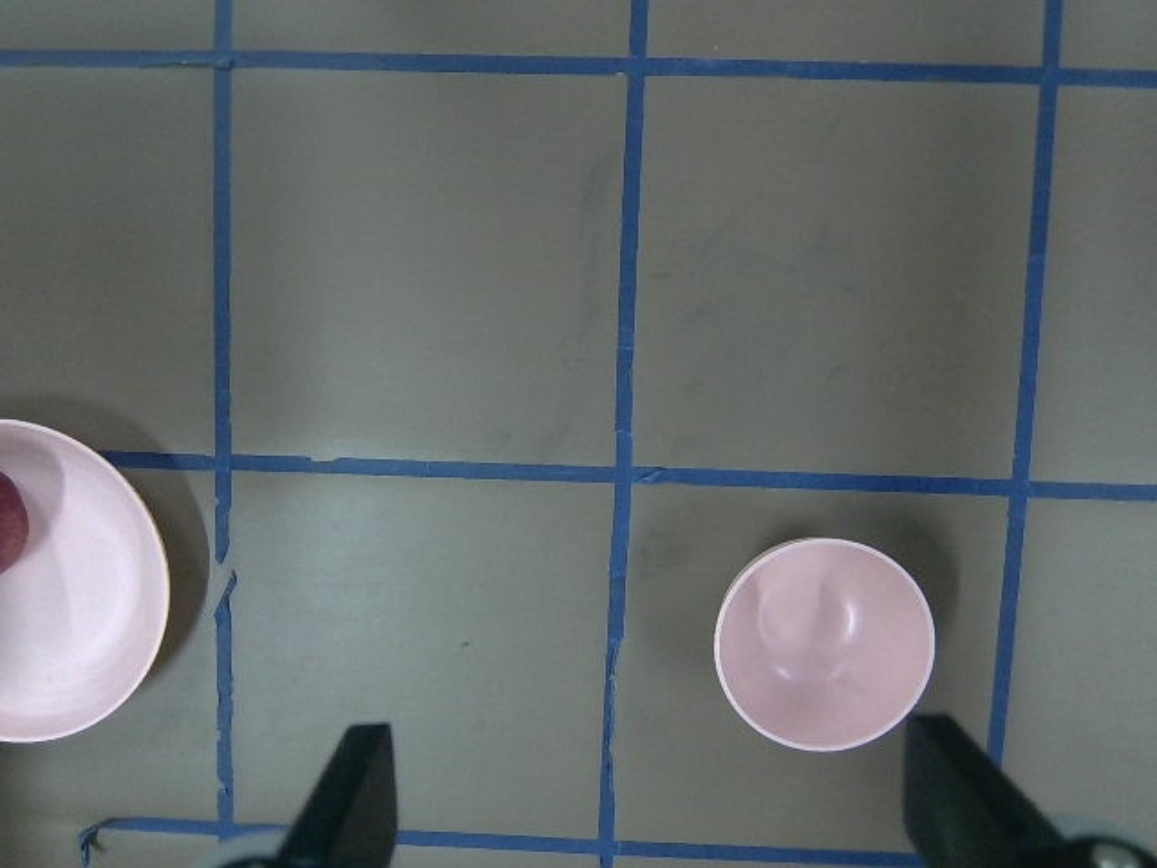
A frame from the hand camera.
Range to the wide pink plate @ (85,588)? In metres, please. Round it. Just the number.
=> 0.52
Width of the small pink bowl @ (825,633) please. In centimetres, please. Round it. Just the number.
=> 12
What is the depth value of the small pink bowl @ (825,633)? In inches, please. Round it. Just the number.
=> 20
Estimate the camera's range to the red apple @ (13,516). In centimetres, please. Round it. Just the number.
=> 49
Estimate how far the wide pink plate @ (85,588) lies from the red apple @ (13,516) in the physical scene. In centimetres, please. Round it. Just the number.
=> 6
